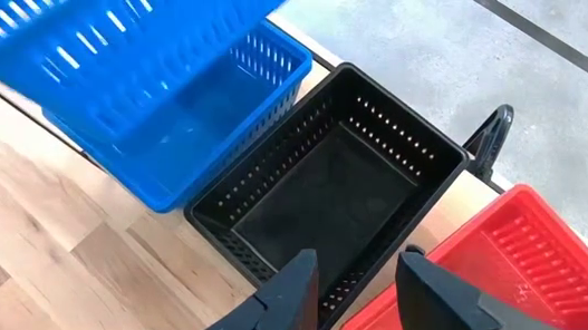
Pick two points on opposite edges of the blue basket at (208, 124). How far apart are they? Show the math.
Real span ≈ 14.7 cm
Opposite edges: (101, 164), (300, 82)
Span in pixels = √((300 - 101)² + (164 - 82)²) = 215 px
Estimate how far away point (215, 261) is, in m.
0.319
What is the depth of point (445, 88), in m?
1.465
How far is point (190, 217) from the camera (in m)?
0.215
